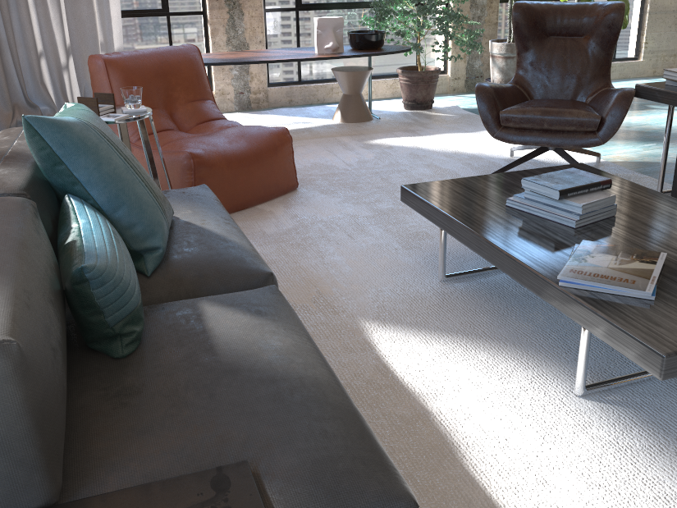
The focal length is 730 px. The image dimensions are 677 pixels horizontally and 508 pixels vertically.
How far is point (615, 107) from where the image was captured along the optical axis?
12.1 ft

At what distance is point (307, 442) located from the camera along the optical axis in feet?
4.30

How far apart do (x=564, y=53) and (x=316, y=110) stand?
7.87 feet

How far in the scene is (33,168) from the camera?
6.54 feet

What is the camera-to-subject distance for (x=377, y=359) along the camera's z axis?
2.30 metres

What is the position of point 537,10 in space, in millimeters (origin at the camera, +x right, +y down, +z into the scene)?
(1200, -1466, 4326)

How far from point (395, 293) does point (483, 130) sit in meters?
2.86

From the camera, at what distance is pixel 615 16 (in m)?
4.13

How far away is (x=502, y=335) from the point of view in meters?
2.42

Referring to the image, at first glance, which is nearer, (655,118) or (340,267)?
(340,267)

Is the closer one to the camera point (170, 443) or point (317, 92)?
point (170, 443)

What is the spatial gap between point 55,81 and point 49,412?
4.76 metres

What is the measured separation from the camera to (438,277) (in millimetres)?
2833

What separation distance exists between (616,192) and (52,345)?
227 centimetres

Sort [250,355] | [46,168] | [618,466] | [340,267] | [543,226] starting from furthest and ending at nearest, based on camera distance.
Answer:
1. [340,267]
2. [543,226]
3. [46,168]
4. [618,466]
5. [250,355]

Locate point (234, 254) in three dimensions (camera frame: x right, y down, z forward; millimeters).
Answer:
(-309, 2, 2166)

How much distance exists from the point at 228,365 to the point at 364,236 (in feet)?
5.99

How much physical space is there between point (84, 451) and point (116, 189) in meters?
0.88

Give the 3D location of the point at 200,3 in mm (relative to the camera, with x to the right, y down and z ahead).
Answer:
(-1130, -2051, 5925)

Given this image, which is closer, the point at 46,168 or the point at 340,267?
the point at 46,168

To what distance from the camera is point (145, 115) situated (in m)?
3.00

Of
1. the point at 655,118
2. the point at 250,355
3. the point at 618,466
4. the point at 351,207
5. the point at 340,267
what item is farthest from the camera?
the point at 655,118

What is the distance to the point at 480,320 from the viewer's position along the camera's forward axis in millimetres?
2522
